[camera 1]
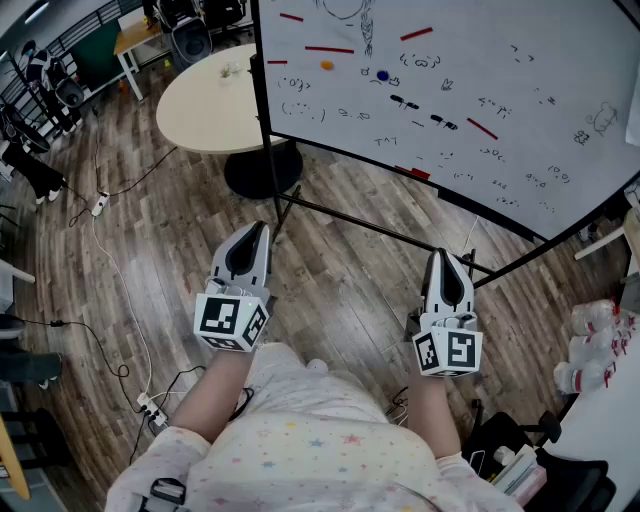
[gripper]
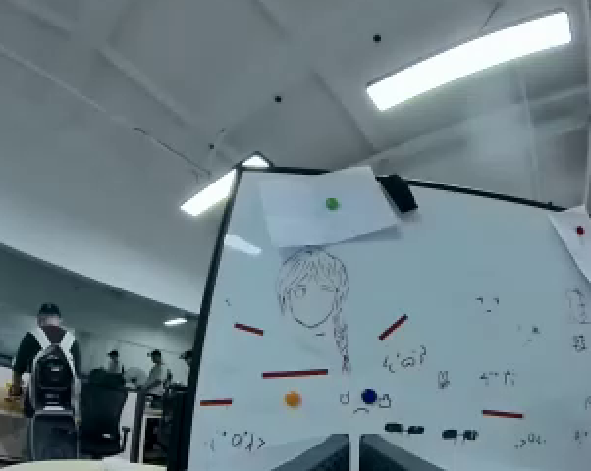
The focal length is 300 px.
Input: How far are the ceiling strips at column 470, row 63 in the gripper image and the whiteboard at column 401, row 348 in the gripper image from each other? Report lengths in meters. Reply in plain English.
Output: 1.66 m or so.
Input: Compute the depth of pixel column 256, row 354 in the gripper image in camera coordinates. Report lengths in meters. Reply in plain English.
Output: Around 0.55 m.
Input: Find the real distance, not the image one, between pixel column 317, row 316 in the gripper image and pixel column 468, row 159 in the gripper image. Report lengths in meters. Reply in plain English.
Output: 2.95 m or so.
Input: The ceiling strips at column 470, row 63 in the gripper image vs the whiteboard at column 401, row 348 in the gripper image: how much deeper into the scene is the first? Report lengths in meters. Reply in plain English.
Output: Around 0.87 m, I think.
